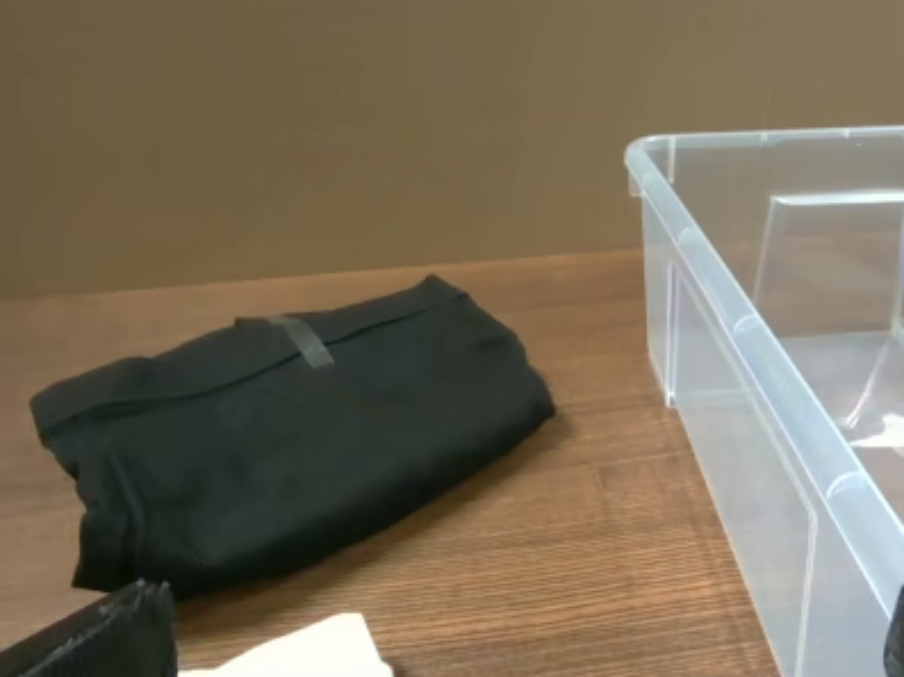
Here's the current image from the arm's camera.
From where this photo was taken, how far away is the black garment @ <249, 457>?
about 0.34 m

